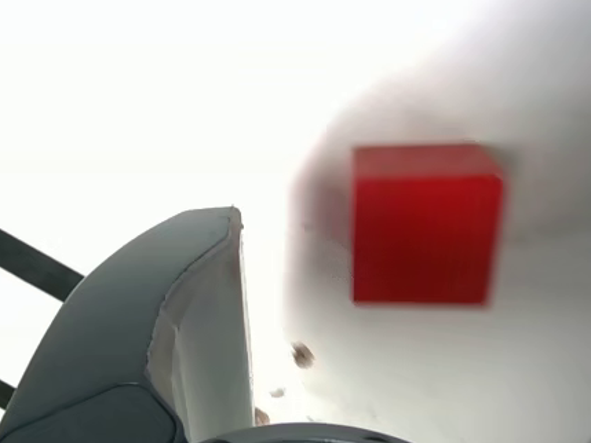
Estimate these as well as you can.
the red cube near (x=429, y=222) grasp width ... 40 mm
